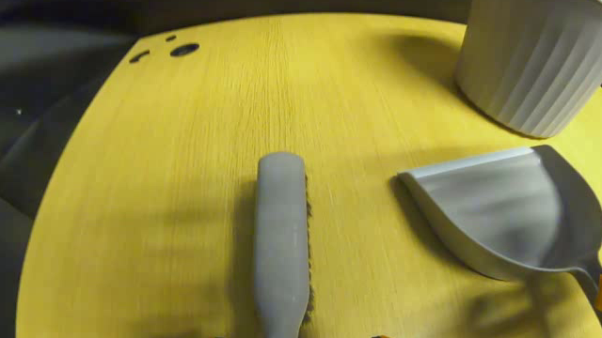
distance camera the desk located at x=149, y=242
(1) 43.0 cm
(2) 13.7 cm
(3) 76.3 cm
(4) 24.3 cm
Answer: (4) 24.3 cm
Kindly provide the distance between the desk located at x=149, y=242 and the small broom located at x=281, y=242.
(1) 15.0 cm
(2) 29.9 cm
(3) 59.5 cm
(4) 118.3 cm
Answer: (1) 15.0 cm
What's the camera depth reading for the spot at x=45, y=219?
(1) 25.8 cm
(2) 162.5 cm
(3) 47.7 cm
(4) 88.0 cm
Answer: (1) 25.8 cm
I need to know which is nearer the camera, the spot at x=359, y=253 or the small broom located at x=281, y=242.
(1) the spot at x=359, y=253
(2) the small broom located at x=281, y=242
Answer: (2) the small broom located at x=281, y=242
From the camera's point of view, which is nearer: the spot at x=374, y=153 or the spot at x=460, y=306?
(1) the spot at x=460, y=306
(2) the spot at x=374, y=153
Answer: (1) the spot at x=460, y=306
